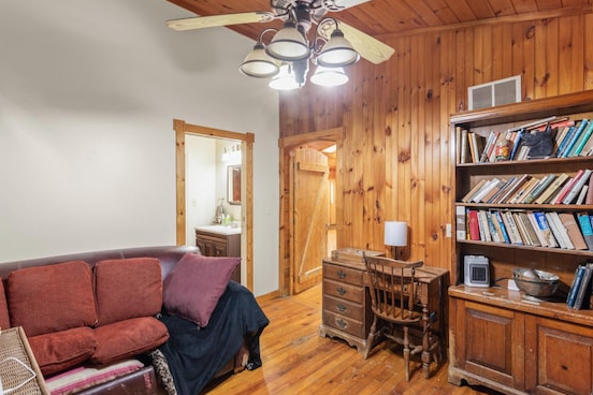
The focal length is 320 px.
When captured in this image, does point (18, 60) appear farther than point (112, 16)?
No

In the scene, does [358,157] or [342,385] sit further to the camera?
[358,157]

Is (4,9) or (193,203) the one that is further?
(193,203)

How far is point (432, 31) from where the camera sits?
285 centimetres

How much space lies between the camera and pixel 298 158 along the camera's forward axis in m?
4.39

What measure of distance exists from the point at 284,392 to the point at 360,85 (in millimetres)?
2915

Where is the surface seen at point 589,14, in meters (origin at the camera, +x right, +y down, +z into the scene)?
(1.94, -1.21, 2.14)

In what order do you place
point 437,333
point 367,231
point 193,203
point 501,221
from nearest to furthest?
point 501,221, point 437,333, point 367,231, point 193,203

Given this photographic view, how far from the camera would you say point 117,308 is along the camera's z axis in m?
2.28

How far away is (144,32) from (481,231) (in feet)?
11.3

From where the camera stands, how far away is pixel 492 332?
216 cm

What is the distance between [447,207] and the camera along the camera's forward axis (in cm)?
276

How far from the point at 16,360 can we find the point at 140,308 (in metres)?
1.26

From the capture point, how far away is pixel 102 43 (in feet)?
9.32

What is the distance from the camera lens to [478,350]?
2.21 m

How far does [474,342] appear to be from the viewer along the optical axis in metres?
2.23

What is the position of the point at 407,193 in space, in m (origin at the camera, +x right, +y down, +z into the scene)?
(1.05, -0.03, 3.02)

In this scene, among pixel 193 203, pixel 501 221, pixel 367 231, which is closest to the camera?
pixel 501 221

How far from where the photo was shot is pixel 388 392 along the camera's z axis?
223 centimetres

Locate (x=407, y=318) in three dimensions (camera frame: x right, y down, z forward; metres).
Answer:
(0.85, 0.92, 2.41)

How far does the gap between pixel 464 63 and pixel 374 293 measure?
205 centimetres

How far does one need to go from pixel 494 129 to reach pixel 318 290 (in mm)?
3044

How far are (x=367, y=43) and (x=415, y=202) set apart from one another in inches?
60.8
